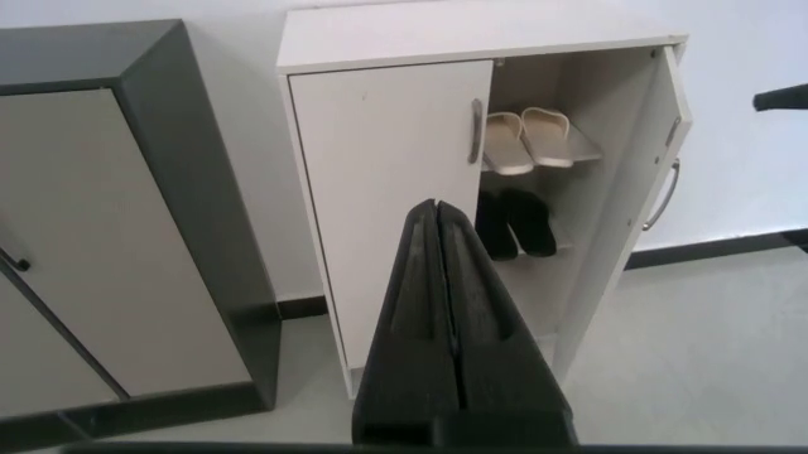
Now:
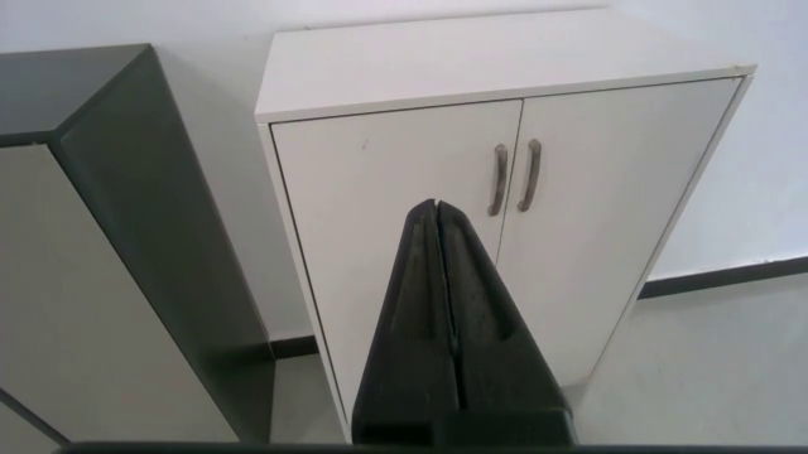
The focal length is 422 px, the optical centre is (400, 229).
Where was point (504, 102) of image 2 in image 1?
[479, 62]
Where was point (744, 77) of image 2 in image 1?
[676, 45]
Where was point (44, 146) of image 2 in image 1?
[109, 91]
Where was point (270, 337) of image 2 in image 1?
[277, 297]
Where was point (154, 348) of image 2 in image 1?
[183, 280]
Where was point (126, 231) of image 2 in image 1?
[166, 170]
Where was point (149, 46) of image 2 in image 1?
[180, 21]
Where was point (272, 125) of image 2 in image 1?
[289, 77]
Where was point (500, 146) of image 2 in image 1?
[476, 101]
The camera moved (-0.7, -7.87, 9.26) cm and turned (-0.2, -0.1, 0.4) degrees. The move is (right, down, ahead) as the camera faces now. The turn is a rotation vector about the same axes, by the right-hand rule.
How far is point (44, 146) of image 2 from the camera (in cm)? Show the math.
Same point in image 1: (109, 91)
Lens distortion: small
Without the rotation = (109, 91) rotated by (0.2, 0.1, -0.4) degrees = (109, 92)
Shift in x = 109 - 44 = 65 px
Pixels from centre = 109 - 400 = -291 px
Depth = (focal length * move right - pixels from centre * move ahead) / shift = (422 * (-0.7) - (-291) * 9.26) / 65 = (-295.4 - (-2694.66)) / 65 = 2399.26 / 65 = 36.9 cm
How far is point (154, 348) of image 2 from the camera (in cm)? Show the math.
Same point in image 1: (183, 280)
Lens distortion: small
Without the rotation = (183, 280) rotated by (0.2, 0.1, -0.4) degrees = (184, 280)
Shift in y = 280 - 348 = -68 px
Pixels from centre = 280 - 229 = 51 px
Depth = (focal length * move down - pixels from centre * move ahead) / shift = (422 * (-7.87) - 51 * 9.26) / (-68) = (-3321.14 - 472.26) / (-68) = -3793.4 / (-68) = 55.8 cm
